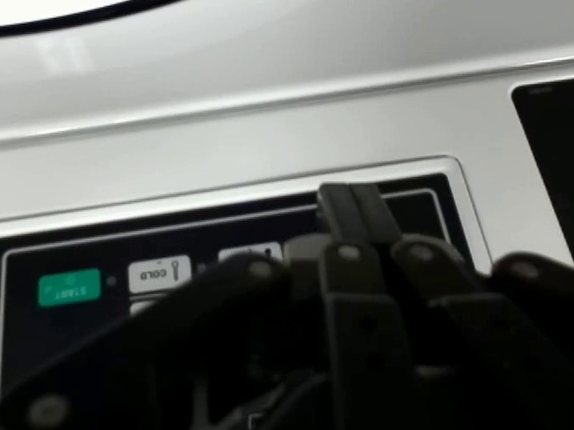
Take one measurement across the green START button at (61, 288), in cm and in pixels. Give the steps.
True size ≈ 2.4 cm
Endpoints: (37, 293), (100, 282)
Size in pixels = √((100 − 37)² + (293 − 282)²) = 64 px
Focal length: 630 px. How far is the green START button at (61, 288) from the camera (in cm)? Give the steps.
Distance = focal length × true size ÷ size in pixels = 630 × 2.4 ÷ 64 = 23.6 cm
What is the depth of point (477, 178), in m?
0.245
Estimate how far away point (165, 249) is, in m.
0.241
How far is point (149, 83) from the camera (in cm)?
28.9
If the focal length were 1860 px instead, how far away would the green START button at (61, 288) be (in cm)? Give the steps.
Distance = focal length × true size ÷ size in pixels = 1860 × 2.4 ÷ 64 = 69.8 cm
